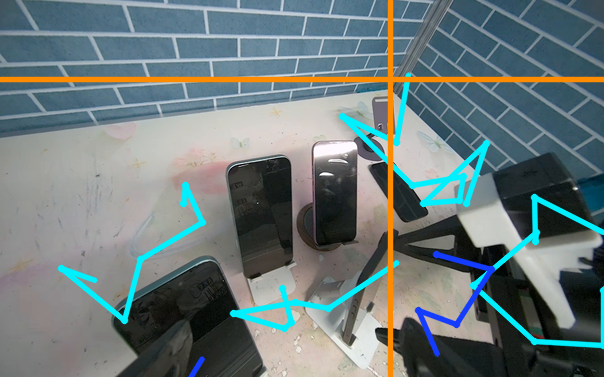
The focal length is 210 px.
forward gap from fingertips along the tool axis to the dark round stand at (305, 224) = 254 millimeters
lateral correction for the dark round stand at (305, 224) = right 19 millimeters
